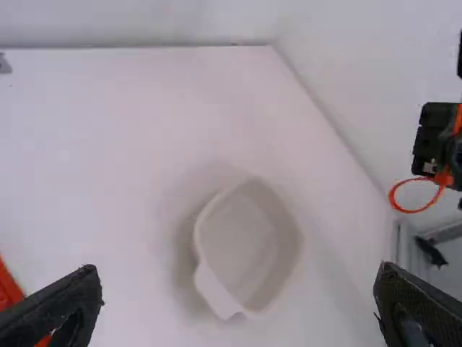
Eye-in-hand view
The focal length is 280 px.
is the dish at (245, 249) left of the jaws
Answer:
No
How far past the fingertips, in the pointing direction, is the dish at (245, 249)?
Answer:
234 millimetres
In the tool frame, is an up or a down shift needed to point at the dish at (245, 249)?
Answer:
Down
